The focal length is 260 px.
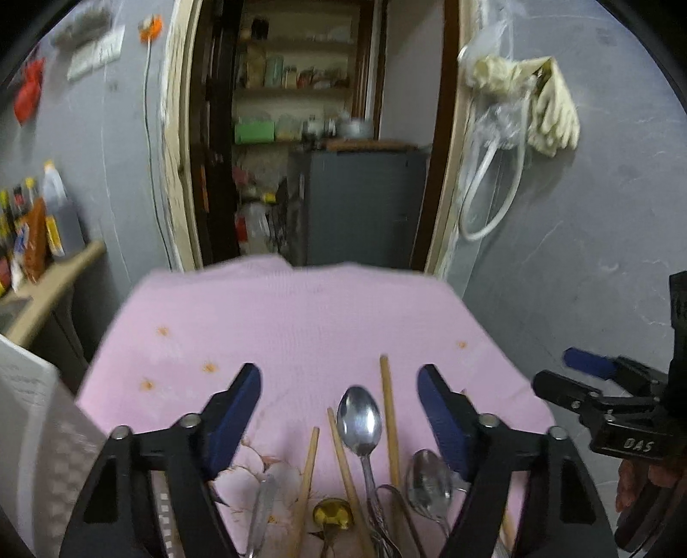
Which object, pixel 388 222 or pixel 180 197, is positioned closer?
pixel 180 197

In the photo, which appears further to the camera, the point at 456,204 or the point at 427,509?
the point at 456,204

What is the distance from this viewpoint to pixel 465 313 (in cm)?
33.3

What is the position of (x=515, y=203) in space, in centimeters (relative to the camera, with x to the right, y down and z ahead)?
(46.8, -25.4, 55.5)

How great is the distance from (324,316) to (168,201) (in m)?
0.476

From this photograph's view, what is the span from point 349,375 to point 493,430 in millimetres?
179

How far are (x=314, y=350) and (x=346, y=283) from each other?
11.4 cm

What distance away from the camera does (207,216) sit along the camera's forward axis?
121.8 cm

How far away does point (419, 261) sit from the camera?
0.845 metres

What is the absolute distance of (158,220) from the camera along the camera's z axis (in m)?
0.488

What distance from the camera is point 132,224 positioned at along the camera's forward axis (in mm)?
464

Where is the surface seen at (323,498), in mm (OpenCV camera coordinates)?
(-11, 140, 146)

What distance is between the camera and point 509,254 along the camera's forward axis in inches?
24.10

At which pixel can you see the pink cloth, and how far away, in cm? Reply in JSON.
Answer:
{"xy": [301, 318], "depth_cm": 28.6}

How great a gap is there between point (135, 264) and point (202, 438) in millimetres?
670

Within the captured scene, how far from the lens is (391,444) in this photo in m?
0.185

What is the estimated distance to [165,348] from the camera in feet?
0.733

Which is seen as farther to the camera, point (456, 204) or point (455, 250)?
point (455, 250)
